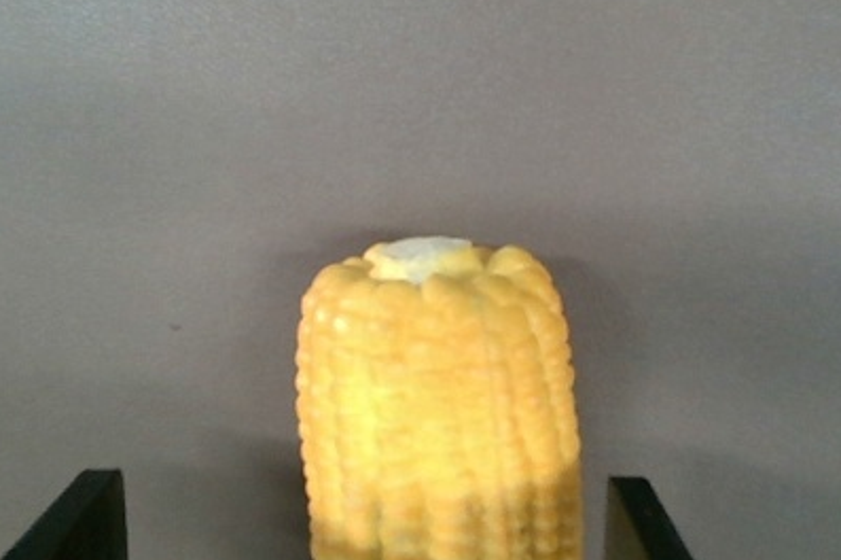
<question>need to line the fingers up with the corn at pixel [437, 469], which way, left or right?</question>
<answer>Looks like right.</answer>
